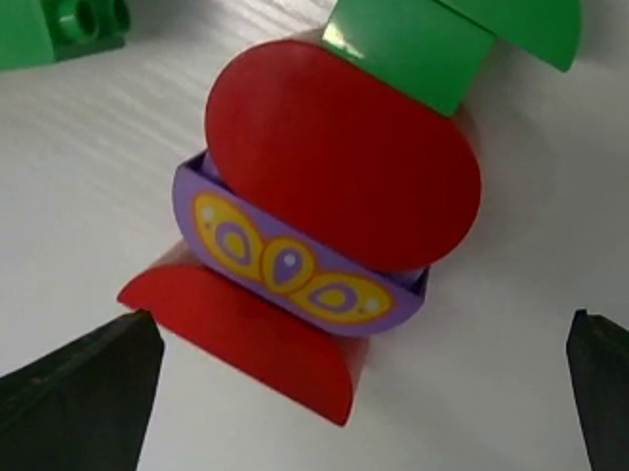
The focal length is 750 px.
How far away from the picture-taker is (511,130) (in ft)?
0.590

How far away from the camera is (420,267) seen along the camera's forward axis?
173 millimetres

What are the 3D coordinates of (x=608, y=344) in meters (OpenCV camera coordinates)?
(0.050, 0.019, 0.122)

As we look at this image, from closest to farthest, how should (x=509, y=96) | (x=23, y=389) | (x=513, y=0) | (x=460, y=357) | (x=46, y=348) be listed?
(x=23, y=389) < (x=513, y=0) < (x=509, y=96) < (x=460, y=357) < (x=46, y=348)

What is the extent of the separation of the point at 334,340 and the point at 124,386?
57mm

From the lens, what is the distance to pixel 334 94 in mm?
156

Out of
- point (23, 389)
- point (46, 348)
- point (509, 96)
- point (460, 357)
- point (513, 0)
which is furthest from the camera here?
point (46, 348)

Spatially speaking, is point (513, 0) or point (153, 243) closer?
point (513, 0)

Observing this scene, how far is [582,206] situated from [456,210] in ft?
0.141

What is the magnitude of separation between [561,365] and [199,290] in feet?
0.323

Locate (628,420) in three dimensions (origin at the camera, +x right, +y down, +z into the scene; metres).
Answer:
(0.049, 0.029, 0.111)

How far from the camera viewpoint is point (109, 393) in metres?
0.130

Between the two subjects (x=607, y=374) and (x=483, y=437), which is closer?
(x=607, y=374)

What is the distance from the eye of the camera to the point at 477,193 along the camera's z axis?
0.517ft

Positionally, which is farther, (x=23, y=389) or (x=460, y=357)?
(x=460, y=357)

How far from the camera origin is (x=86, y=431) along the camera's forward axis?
0.398ft

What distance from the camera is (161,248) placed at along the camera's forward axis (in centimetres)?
21.4

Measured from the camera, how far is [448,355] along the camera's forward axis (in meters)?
0.205

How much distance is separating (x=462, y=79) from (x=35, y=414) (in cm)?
9.9

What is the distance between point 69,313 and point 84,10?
102 mm

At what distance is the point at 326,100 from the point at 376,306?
4.8 cm

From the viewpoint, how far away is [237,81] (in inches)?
6.29

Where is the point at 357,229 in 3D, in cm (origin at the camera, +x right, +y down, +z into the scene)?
(1.0, -0.1, 16.5)
